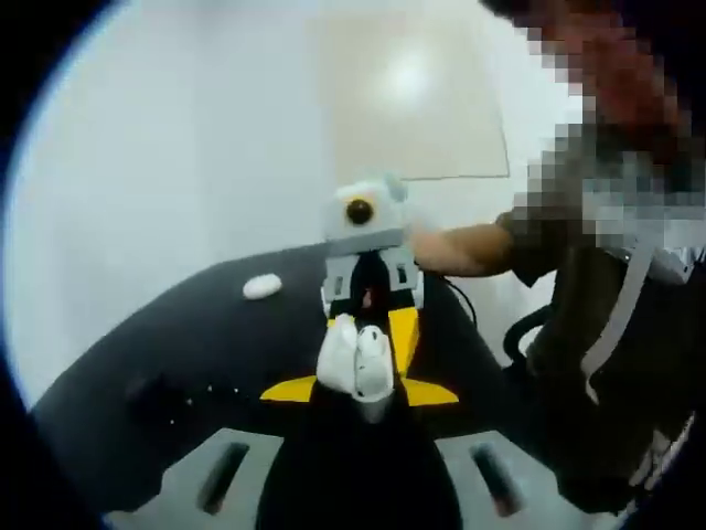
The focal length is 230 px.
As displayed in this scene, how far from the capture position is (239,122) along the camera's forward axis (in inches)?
23.45

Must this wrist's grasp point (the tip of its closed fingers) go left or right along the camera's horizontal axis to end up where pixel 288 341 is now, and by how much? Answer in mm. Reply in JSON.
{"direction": "left", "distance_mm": 67}

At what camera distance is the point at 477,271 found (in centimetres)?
31.8

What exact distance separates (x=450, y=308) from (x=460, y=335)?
0.049m

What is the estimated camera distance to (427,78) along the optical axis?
52.4 centimetres

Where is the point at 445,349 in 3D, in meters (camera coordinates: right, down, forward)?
(0.067, 0.061, 0.170)

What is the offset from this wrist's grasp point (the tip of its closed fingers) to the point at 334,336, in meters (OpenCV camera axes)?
(-0.012, -0.015, 0.005)

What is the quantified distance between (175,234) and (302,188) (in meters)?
0.452

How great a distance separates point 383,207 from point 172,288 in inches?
26.77

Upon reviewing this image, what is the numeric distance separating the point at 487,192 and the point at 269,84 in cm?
81.2

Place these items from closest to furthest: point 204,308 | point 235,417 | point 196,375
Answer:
point 235,417 < point 196,375 < point 204,308

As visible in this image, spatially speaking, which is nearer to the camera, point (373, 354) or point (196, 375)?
point (373, 354)

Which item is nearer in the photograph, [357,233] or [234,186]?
[357,233]

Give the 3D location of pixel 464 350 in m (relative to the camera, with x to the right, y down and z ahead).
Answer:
(0.081, 0.060, 0.162)

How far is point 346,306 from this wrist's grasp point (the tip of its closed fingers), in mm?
64

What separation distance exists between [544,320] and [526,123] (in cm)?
67.2

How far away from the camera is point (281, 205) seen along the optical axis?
0.701 meters

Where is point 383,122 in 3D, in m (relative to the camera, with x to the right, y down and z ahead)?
(0.070, -0.453, 0.597)

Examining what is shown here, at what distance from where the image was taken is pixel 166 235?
530mm

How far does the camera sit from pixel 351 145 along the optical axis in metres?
0.629

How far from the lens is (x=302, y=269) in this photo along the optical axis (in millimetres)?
455

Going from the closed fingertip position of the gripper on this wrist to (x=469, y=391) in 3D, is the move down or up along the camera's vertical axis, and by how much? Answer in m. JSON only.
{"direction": "down", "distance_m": 0.024}

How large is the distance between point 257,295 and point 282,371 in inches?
7.40

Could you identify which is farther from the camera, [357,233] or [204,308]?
[204,308]

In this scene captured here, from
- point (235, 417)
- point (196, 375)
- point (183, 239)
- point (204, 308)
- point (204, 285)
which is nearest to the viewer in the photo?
point (235, 417)

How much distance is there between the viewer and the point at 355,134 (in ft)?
2.021

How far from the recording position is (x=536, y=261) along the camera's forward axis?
0.896ft
